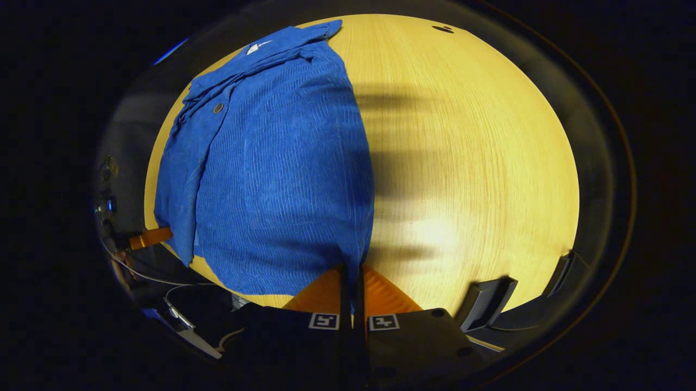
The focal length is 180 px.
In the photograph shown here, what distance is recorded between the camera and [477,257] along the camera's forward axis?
0.114 metres

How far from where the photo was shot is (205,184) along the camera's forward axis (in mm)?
173

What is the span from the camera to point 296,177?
0.481 ft

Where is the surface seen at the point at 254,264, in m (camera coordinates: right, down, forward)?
(-0.097, 0.075, 0.148)

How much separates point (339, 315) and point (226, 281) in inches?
7.08

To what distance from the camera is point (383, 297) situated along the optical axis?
0.089 meters

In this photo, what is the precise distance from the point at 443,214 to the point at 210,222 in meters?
0.258

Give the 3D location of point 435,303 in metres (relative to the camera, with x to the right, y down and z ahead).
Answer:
(0.080, 0.109, 0.119)

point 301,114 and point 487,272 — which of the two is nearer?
point 487,272

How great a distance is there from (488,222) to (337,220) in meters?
0.132

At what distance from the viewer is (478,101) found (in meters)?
0.121

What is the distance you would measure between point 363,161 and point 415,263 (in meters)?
0.104

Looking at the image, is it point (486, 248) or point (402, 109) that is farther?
point (402, 109)

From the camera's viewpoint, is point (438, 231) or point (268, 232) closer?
point (438, 231)

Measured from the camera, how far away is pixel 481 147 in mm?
119

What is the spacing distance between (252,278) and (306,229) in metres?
0.097

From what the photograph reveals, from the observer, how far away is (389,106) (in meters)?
0.140

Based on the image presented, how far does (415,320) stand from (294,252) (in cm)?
11.5

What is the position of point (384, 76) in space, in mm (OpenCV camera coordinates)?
(40, -157, 145)

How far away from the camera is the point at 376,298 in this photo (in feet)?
0.288

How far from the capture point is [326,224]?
138mm
